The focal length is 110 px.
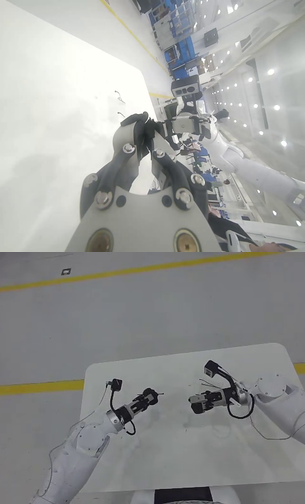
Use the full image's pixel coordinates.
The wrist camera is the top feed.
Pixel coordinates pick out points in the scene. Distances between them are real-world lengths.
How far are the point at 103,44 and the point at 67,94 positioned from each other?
1644 mm

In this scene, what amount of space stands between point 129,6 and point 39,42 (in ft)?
12.701

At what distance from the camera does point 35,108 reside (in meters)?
0.193

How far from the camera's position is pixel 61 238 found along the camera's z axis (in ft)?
0.590

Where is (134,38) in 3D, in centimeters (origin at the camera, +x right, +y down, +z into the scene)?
(-29.9, -208.1, 256.0)

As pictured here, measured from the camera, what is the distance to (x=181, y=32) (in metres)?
5.077

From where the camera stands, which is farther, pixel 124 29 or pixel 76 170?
pixel 124 29

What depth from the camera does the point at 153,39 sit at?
4.570 meters

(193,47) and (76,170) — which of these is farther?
(193,47)

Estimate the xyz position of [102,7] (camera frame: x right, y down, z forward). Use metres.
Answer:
(-0.681, -1.831, 1.657)

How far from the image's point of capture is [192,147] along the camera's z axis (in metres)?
3.243

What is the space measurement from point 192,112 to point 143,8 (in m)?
4.797

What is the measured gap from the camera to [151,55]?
3667 mm

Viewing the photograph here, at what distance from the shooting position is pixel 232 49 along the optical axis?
6573 millimetres

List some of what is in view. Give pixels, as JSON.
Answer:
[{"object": "small black zip tie", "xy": [119, 112]}]

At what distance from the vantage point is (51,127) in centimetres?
20.7

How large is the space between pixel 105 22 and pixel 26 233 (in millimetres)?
2301

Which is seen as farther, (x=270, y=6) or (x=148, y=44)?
(x=270, y=6)
